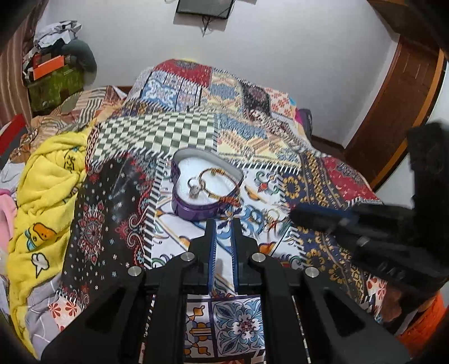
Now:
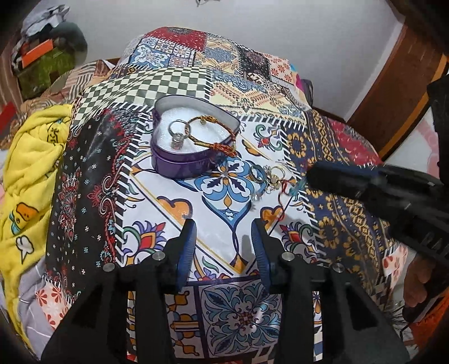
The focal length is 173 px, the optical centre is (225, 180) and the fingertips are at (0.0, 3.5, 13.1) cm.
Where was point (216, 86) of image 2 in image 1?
[222, 134]
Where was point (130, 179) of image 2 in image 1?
[155, 220]
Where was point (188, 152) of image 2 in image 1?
[203, 203]
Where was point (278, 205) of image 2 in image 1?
[273, 241]
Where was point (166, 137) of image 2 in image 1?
[184, 187]
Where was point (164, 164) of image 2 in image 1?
[184, 210]
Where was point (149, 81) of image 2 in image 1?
[164, 128]
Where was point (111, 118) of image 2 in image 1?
[132, 162]
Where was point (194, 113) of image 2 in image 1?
[204, 164]
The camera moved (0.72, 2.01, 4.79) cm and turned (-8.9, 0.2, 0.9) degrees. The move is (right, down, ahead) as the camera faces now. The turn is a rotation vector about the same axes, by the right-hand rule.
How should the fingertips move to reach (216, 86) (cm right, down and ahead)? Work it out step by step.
In image 1: (222, 134)
Lens distortion: too large to triangulate
Depth ≈ 25.2 cm
Right of the camera ≈ -1.5 cm
Down from the camera ≈ -15.4 cm
From the fingertips = (right, down, depth) - fingertips = (-1.5, -15.4, 25.2) - (0.0, 3.5, 13.1) = (-1.5, -18.9, 12.1) cm
Would the fingertips close on that exact spot? no
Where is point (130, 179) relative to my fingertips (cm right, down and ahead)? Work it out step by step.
In image 1: (155, 220)
Lens distortion: too large to triangulate
Depth ≈ 14.6 cm
Right of the camera ≈ -9.0 cm
Down from the camera ≈ -0.1 cm
From the fingertips = (right, down, depth) - fingertips = (-9.0, -0.1, 14.6) - (0.0, 3.5, 13.1) = (-9.0, -3.6, 1.5) cm
Would the fingertips close on that exact spot? no
